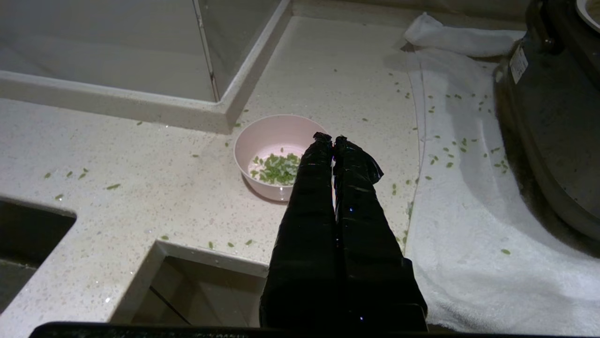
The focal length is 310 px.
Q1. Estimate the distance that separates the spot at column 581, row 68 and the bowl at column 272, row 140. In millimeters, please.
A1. approximately 333 millimeters

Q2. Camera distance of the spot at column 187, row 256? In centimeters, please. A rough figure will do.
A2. approximately 35 centimeters

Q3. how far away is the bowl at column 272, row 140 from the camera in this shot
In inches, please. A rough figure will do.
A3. approximately 16 inches

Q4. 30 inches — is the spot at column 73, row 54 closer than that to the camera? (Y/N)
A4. Y

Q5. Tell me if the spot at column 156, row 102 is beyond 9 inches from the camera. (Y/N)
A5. Y

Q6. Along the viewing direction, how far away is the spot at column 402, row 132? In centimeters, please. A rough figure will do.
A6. approximately 45 centimeters

